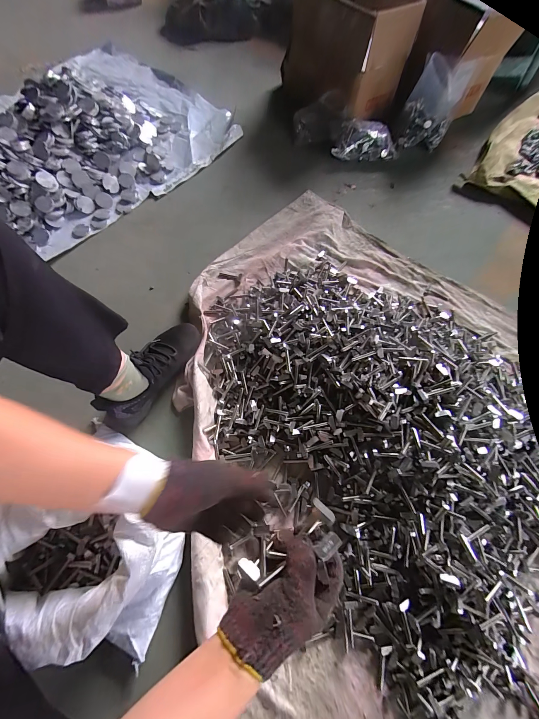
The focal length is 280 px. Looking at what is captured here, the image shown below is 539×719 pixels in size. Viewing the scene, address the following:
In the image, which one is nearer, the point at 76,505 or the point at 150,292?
the point at 76,505

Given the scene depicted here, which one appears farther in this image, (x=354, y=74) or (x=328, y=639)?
(x=354, y=74)

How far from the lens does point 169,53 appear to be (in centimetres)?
135.9

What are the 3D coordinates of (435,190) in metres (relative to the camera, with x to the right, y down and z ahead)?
(0.521, -0.530, 0.885)

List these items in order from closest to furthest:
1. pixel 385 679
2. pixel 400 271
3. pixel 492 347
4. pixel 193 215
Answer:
pixel 385 679 → pixel 492 347 → pixel 400 271 → pixel 193 215

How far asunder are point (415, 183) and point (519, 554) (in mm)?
971

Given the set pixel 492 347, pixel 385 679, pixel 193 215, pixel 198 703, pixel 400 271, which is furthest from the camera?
pixel 193 215

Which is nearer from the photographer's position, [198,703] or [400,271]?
[198,703]

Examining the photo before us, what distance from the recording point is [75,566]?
41.6 cm

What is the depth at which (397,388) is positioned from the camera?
513 mm

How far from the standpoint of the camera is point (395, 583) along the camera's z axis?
1.539 ft

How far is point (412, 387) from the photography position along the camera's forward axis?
52.0cm

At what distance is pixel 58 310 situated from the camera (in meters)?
0.343

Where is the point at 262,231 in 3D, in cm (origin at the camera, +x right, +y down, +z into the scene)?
(-2.0, -35.0, 77.3)

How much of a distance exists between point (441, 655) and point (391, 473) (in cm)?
27.0

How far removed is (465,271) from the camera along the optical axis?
2.541ft

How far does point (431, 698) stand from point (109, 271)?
995mm

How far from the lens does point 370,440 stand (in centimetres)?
51.1

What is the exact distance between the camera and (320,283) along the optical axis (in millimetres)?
694

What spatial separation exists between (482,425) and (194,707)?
54.0cm

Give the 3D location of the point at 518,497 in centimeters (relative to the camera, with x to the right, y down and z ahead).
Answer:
(43.8, 24.2, 49.6)

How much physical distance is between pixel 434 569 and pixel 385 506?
0.104 m

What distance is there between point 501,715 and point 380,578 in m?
0.247
